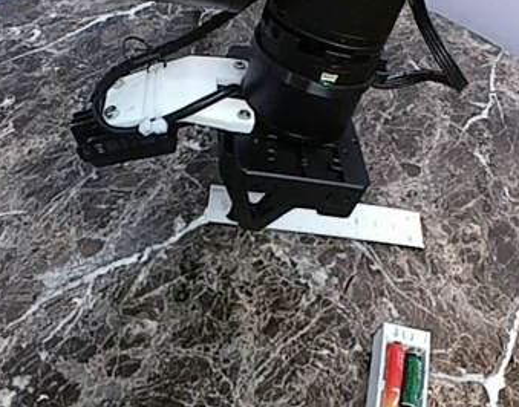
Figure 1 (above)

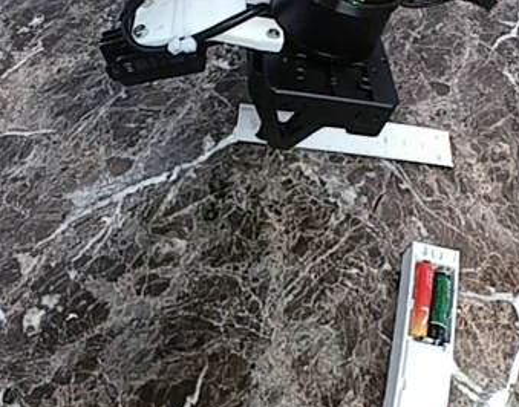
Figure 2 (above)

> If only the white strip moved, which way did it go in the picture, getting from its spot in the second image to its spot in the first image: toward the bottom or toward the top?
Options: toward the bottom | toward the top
toward the bottom
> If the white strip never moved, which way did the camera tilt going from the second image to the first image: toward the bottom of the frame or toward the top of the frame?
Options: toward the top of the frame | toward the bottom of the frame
toward the top of the frame
